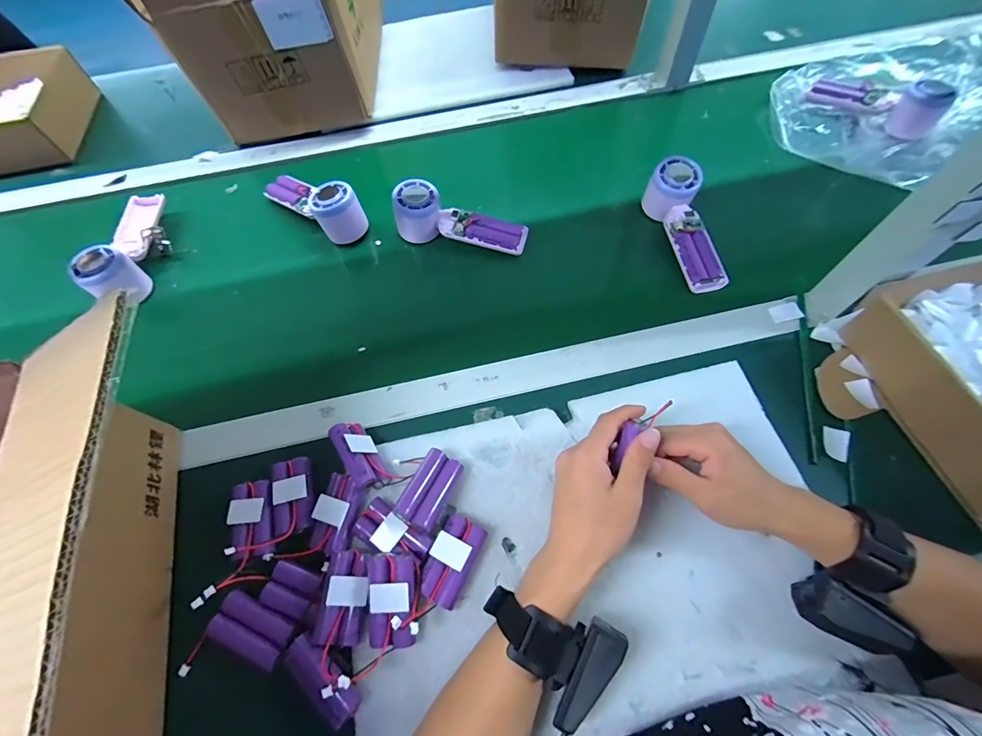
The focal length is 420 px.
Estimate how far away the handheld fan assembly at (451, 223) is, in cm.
52.2
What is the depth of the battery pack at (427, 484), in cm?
37.0
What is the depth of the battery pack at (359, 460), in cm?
38.4
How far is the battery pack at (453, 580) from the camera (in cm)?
35.0
